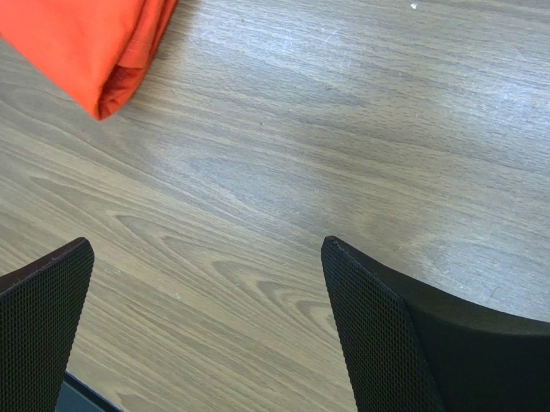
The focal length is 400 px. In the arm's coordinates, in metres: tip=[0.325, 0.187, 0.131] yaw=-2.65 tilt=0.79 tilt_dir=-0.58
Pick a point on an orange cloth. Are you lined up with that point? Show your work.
Orange cloth: pixel (80, 19)
Where the gripper would land if it went straight down: (294, 192)
Gap right in the picture: about -0.140 m
Gap up in the picture: about 0.115 m
Picture right, in the arm's axes = (cos(yaw), sin(yaw)) = (cos(-2.65), sin(-2.65)) = (-0.882, -0.472)
Picture up, in the arm's axes = (-sin(yaw), cos(yaw)) = (0.472, -0.882)
Move = gap right * picture right + gap up * picture up = -0.140 * (-0.882, -0.472) + 0.115 * (0.472, -0.882) = (0.178, -0.035) m
New position = tip + move = (0.325, 0.187) + (0.178, -0.035) = (0.503, 0.152) m
Distance to move = sqrt(0.178^2 + (-0.035)^2) = 0.181 m
Lined up (within 0.02 m)? 0.181 >= 0.02, so no
